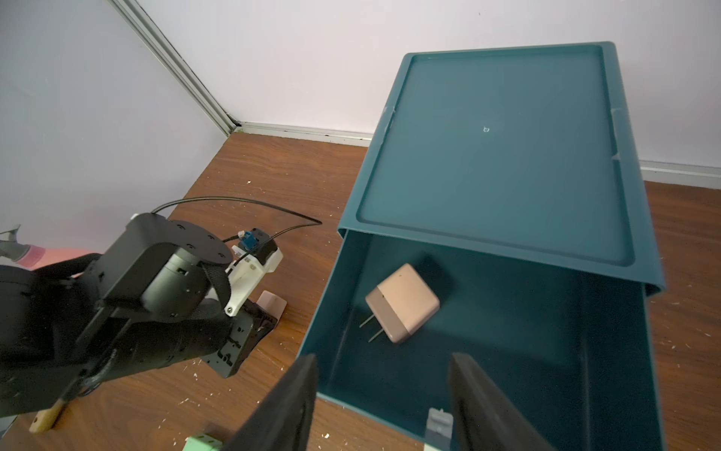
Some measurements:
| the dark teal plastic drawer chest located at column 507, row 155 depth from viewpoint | 19.0 cm |
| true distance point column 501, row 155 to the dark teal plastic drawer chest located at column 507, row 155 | 0.4 cm |
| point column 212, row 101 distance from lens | 66.3 cm |
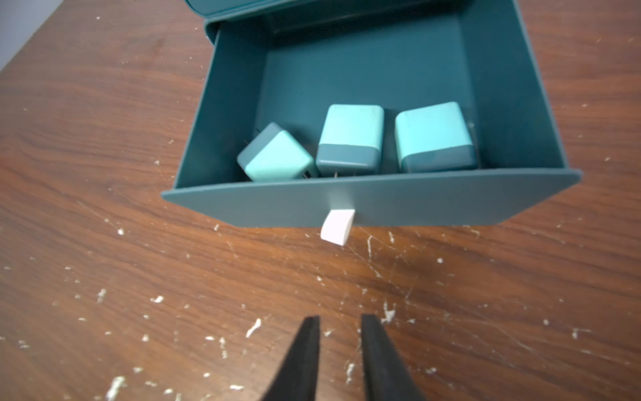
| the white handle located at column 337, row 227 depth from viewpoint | 12.3 cm |
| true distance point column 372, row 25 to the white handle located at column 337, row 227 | 19.0 cm |
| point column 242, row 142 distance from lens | 18.7 cm |
